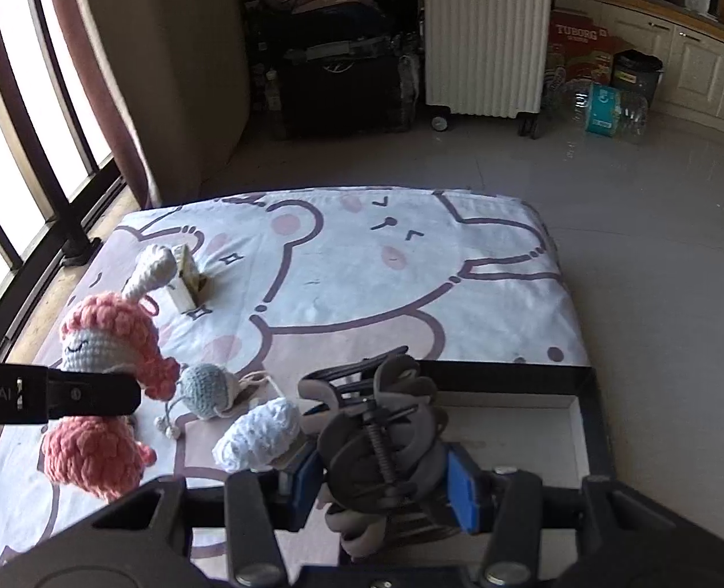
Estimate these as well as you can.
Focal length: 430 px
> For this image, determine the depth of the point at (237, 119). Measure in centimetres.
115.1cm
> Which is at less depth: the point at (497, 298) or the point at (326, 23)?
The point at (497, 298)
> Compare the depth of the point at (412, 295) and the point at (386, 95). Which is farther?
The point at (386, 95)
> Find the distance between the point at (693, 58) and the camera. Measure in centimetres.
119.0cm
